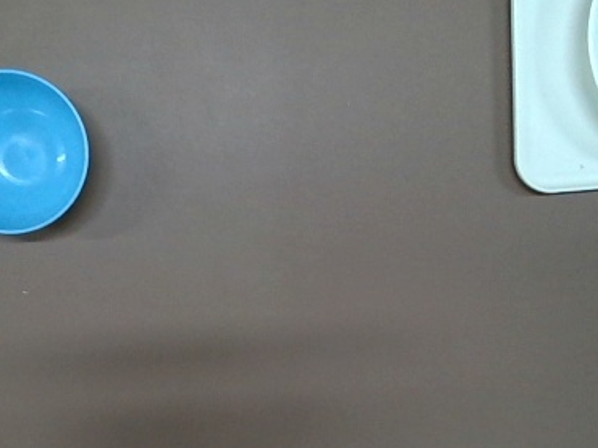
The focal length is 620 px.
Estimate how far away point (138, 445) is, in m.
0.587
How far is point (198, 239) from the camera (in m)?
0.566
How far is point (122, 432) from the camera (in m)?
0.586
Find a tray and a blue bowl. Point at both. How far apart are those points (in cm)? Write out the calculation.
Tray: at (571, 148), depth ≈ 55.9 cm
Blue bowl: at (5, 136), depth ≈ 54.0 cm
Offset across the image ≈ 51.3 cm
Depth offset = 55.9 - 54.0 = 1.9 cm
Total distance = √(offset across the image² + depth offset²) = √(51.3² + 1.9²) = 51.3 cm
